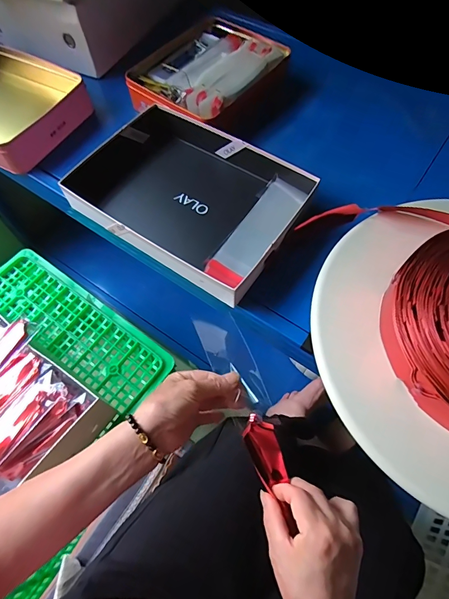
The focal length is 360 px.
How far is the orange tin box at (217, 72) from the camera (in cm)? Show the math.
Opposite edges: (137, 111), (254, 32)
Actual span ≈ 25.3 cm
Span in the image = √((254 − 137)² + (111 − 32)²) = 141 px
Distance = focal length × actual span ÷ span in the image = 360 × 25.3 ÷ 141 = 64.6 cm
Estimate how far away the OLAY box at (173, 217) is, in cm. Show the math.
Opposite edges: (107, 140), (278, 247)
Actual span ≈ 29.8 cm
Span in the image = √((278 − 107)² + (247 − 140)²) = 202 px
Distance = focal length × actual span ÷ span in the image = 360 × 29.8 ÷ 202 = 53.1 cm
